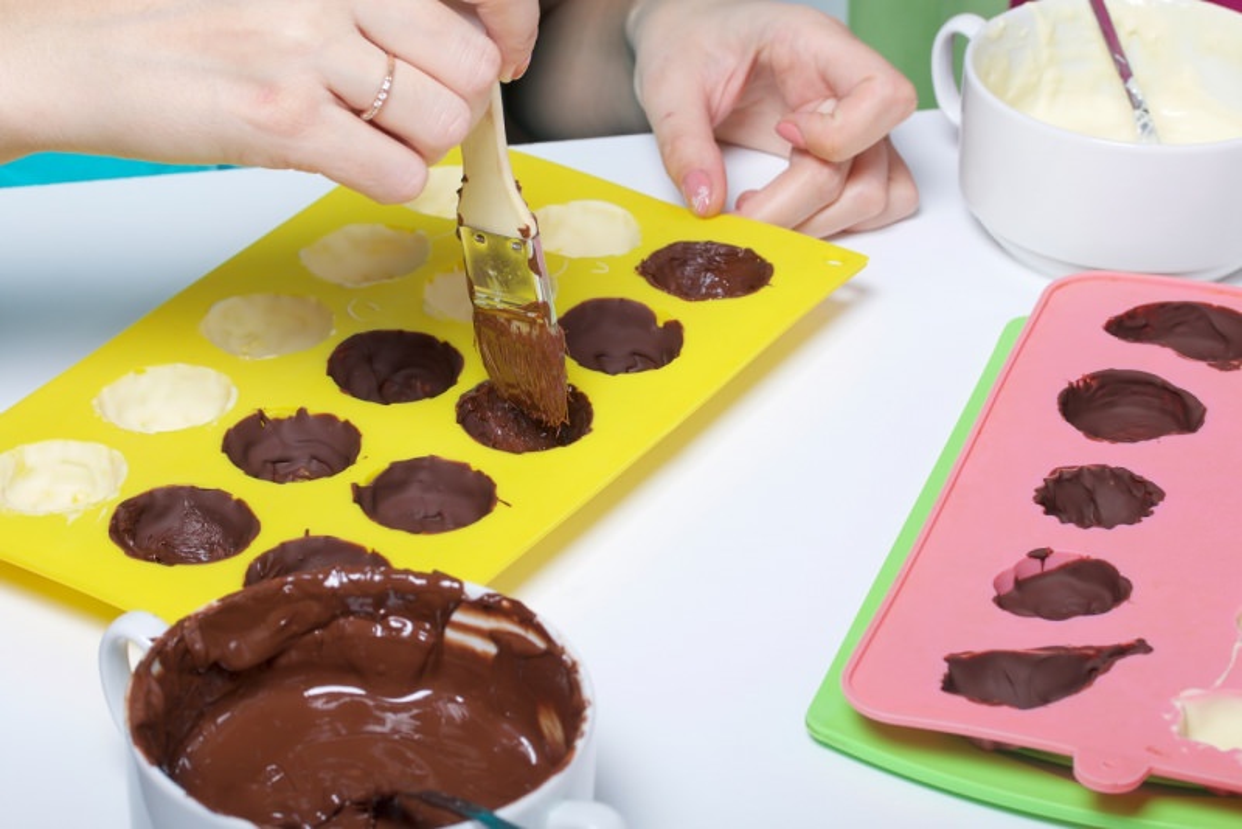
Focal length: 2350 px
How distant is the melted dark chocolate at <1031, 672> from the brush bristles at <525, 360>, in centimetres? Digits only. 18.4
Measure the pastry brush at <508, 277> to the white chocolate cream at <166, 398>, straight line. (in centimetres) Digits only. 11.8
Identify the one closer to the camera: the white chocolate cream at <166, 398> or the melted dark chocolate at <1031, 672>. melted dark chocolate
